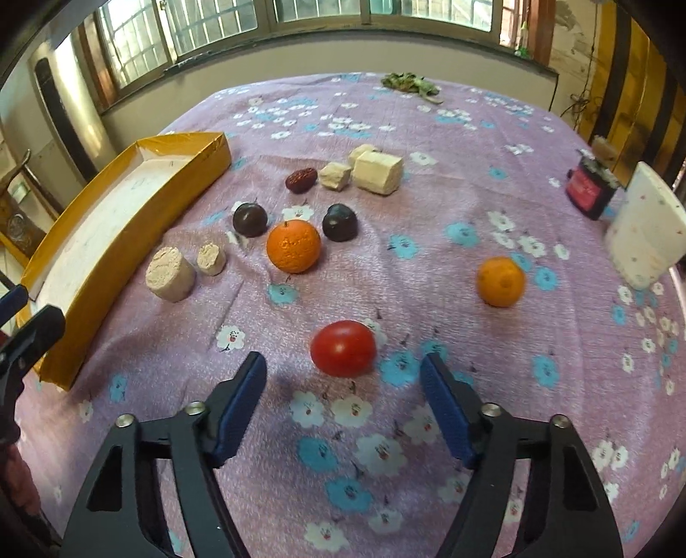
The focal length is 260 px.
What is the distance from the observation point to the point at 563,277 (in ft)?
0.507

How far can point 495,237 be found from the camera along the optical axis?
0.585 ft

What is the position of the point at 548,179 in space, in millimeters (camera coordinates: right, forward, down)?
(250, 224, -128)

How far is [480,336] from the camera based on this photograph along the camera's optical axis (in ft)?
0.459

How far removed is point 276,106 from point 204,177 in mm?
240

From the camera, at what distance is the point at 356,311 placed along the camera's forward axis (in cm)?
15.5

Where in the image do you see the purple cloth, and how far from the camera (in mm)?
[386,128], 283 mm

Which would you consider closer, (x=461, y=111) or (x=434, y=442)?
(x=434, y=442)

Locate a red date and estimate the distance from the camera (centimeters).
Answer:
[301, 180], 20.7 centimeters

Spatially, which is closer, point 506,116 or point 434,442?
point 434,442

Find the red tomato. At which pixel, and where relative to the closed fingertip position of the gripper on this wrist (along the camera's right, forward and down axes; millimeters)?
[343,349], offset (0, -11, -8)

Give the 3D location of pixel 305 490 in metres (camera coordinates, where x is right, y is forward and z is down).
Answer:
(-0.018, 0.102, 0.102)

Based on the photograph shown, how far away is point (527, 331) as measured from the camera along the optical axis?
0.137 metres

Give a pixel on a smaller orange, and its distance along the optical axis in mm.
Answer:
(500, 281), 134 mm

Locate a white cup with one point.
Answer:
(643, 231)

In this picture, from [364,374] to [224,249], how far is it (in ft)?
0.442

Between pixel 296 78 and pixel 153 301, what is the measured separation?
1.870 feet

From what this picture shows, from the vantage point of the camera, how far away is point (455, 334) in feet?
0.466

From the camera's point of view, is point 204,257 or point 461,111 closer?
point 204,257

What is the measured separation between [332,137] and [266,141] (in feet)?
0.287

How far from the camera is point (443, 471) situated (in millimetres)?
102

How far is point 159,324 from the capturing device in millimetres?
157
